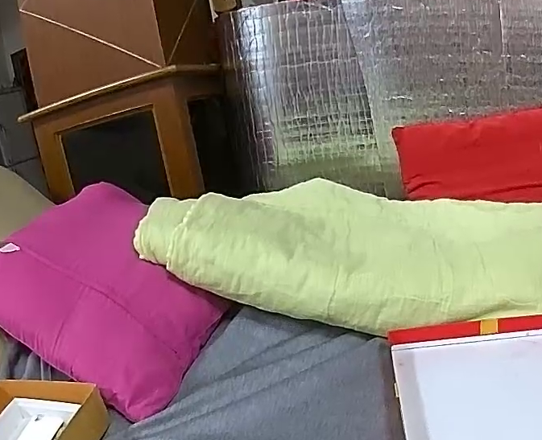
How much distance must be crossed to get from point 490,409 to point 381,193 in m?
0.81

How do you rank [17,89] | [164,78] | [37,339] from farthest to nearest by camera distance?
1. [17,89]
2. [164,78]
3. [37,339]

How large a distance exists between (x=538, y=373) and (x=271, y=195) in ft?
1.97

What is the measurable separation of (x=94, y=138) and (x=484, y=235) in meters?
0.90

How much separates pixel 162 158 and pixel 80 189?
0.25m

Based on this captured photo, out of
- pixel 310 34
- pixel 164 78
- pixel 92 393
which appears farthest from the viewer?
pixel 310 34

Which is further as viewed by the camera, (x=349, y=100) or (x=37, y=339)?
(x=349, y=100)

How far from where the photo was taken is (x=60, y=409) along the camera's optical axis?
56.4 centimetres

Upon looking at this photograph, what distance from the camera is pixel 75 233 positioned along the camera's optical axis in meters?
0.74

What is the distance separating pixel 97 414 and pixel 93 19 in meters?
0.90

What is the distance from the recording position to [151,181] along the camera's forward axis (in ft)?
3.78

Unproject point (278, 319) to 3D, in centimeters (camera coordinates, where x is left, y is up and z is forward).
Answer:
(-1.1, -14.9, 72.5)

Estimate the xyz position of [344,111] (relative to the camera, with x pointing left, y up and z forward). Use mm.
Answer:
(-177, 275, 1200)

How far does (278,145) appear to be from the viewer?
1.27 meters

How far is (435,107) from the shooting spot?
3.737 ft

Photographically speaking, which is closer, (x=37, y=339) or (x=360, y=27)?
(x=37, y=339)

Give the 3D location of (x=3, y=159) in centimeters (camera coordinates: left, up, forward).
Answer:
(241.2, 67.7, 405.8)

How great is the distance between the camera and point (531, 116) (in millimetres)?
1038

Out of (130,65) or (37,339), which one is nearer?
(37,339)

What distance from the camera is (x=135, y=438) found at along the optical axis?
528mm

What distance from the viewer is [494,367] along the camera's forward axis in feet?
1.76

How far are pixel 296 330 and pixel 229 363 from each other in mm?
114

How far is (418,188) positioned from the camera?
112.3cm
